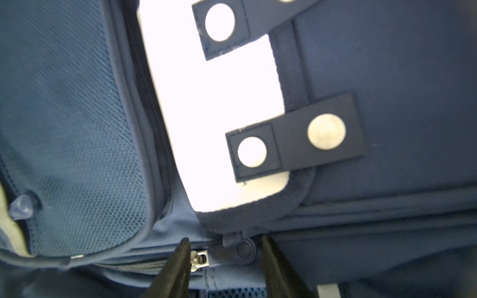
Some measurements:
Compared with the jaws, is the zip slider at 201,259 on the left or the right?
Left.

